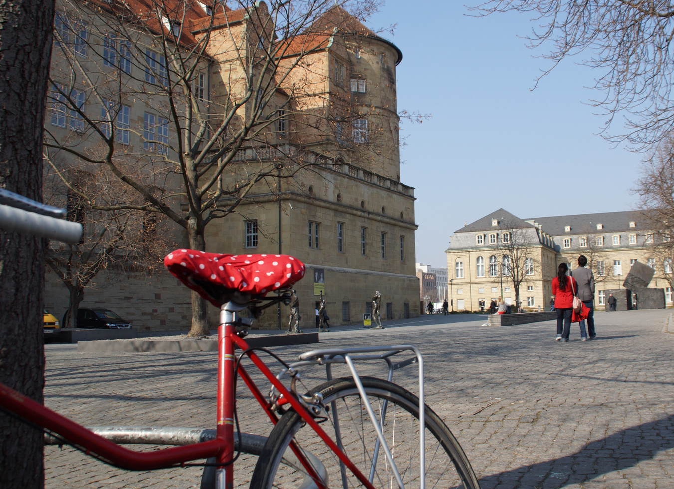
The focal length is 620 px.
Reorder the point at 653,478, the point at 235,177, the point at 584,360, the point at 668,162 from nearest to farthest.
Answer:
the point at 653,478 → the point at 584,360 → the point at 668,162 → the point at 235,177

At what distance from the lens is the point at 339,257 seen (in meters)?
39.5

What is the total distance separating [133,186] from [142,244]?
10.8 m

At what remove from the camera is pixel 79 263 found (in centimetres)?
2512

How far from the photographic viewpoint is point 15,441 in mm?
2245

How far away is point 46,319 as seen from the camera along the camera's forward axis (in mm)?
24265

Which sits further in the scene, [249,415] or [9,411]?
[249,415]

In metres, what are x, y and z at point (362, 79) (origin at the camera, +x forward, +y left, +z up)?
(46.90, -1.90, 12.40)

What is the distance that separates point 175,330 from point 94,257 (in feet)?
31.5

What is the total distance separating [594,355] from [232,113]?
11144 mm

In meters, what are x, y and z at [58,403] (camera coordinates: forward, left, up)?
(7.04, 3.15, -1.79)

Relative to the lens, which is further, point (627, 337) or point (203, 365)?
point (627, 337)

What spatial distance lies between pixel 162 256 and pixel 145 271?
320cm

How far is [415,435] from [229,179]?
35199 millimetres

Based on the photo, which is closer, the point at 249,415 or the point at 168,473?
the point at 168,473

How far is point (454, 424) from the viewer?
17.5 feet

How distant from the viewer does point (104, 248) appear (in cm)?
2587

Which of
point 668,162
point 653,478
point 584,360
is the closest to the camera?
point 653,478

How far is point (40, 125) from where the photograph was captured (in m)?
2.58

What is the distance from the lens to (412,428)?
239 cm

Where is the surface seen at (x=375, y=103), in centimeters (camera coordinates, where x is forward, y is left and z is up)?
(4791, -294, 1080)

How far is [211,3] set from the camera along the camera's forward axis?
16.8 m

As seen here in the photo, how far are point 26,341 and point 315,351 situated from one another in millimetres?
1157
